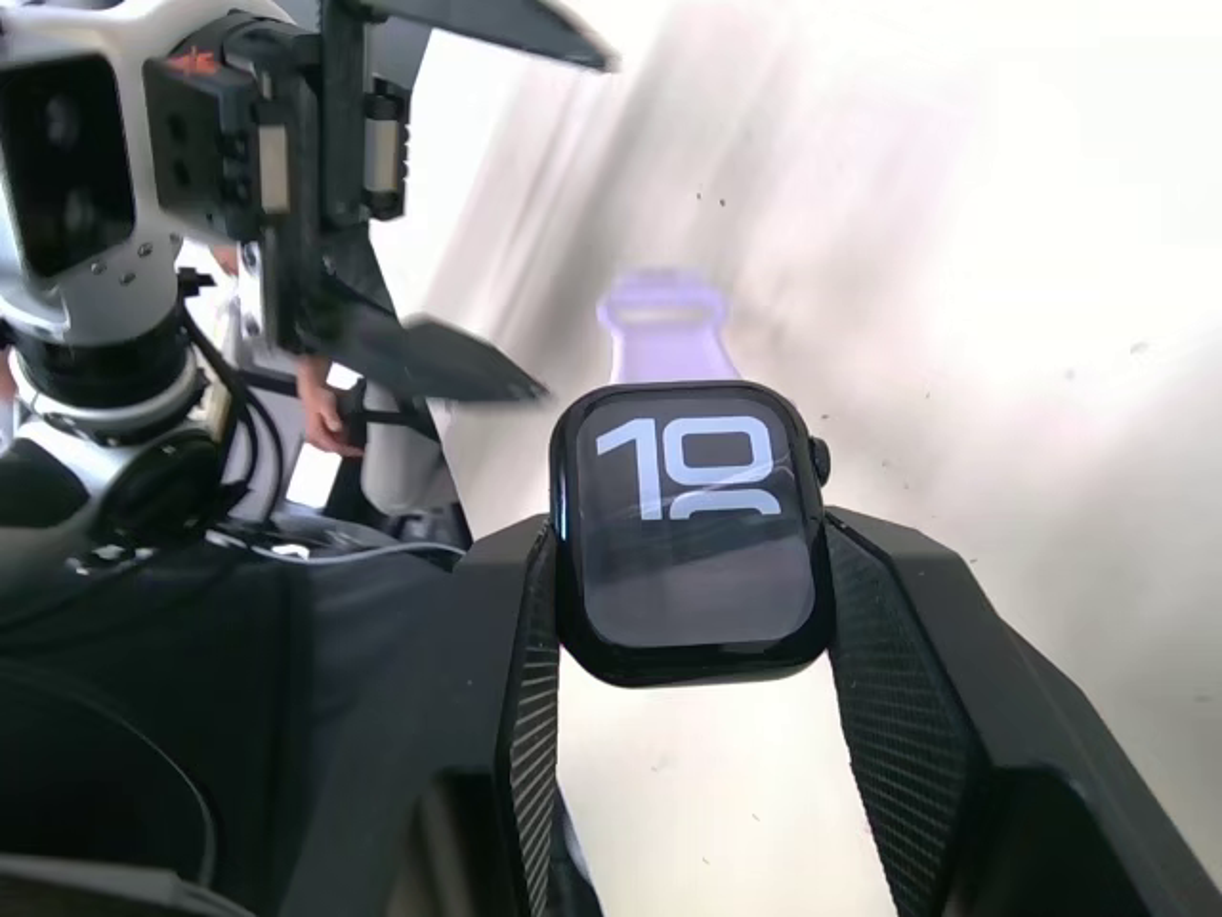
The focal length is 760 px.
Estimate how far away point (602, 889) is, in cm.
19.8
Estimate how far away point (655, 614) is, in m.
0.088
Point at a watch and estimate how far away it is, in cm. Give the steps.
Location: (692, 532)
Endpoints: (680, 381), (700, 684)
Apparent span = √((700 − 680)² + (684 − 381)²) = 304 px
Real span ≈ 4.0 cm
Depth = focal length × real span / apparent span = 760 × 4.0 / 304 = 10.0 cm
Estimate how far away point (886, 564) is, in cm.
7.6
